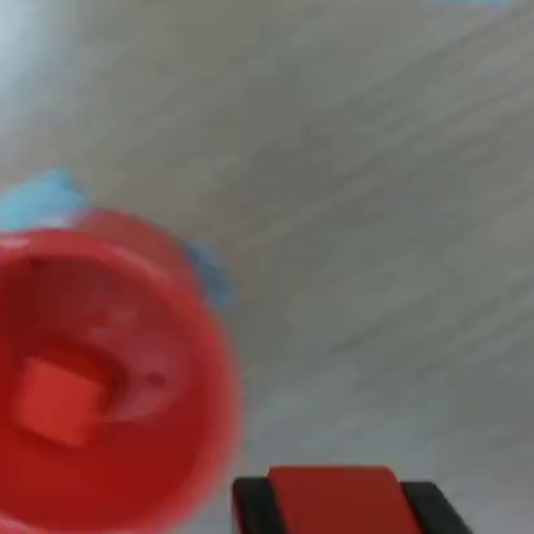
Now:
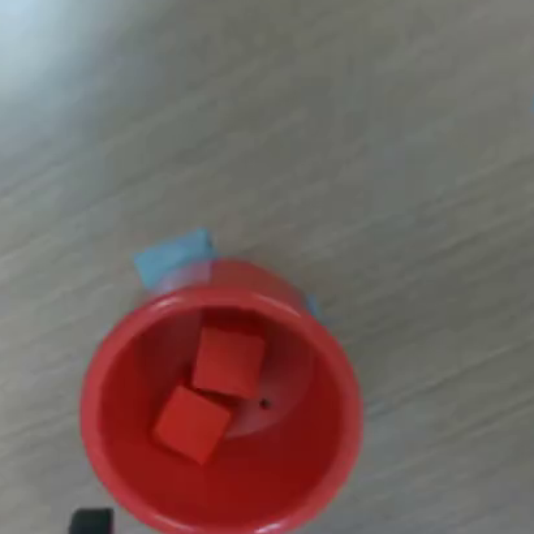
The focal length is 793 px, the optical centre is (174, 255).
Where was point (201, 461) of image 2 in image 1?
[69, 443]
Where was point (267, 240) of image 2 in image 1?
[138, 176]
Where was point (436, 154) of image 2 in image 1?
[325, 58]
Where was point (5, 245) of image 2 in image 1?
out of view
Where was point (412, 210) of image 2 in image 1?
[303, 129]
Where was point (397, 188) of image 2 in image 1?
[283, 103]
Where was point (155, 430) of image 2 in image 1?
[14, 408]
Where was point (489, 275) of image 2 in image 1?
[399, 201]
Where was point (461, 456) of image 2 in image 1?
[387, 417]
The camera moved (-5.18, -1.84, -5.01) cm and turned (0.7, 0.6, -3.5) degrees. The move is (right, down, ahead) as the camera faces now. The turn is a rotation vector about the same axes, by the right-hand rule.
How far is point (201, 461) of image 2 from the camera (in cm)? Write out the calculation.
Match in image 1: (69, 443)
Lens distortion: small
Without the rotation = (69, 443) rotated by (-0.7, -0.6, 3.5) degrees = (49, 446)
Shift in x = 49 - 201 = -152 px
Pixels from centre = 49 - 174 = -125 px
Depth = (focal length · move right - pixels from centre · move ahead) / shift = (793 · (-5.18) - (-125) · (-5.01)) / (-152) = (-4107.74 - 626.25) / (-152) = -4733.99 / (-152) = 31.1 cm
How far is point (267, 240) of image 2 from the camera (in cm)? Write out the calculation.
Match in image 1: (138, 176)
Lens distortion: small
Without the rotation = (138, 176) rotated by (-0.7, -0.6, 3.5) degrees = (134, 183)
Shift in x = 134 - 267 = -133 px
Pixels from centre = 134 - 174 = -40 px
Depth = (focal length · move right - pixels from centre · move ahead) / shift = (793 · (-5.18) - (-40) · (-5.01)) / (-133) = (-4107.74 - 200.4) / (-133) = -4308.14 / (-133) = 32.4 cm
